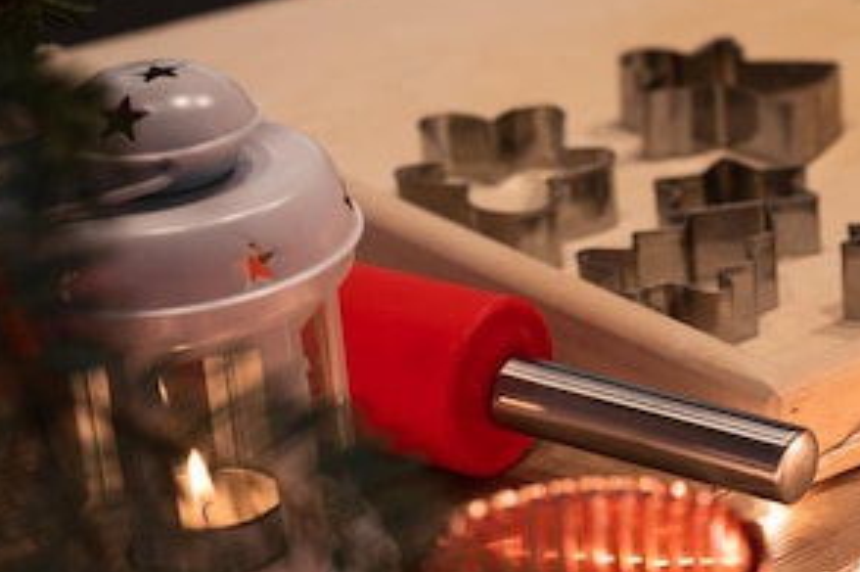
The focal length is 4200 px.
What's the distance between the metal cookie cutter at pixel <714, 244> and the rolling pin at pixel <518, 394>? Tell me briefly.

roughly 11.7cm

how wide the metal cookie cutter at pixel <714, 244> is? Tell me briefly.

Around 4.6cm across.

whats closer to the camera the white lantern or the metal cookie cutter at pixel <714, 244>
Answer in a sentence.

Pretty sure it's the white lantern.

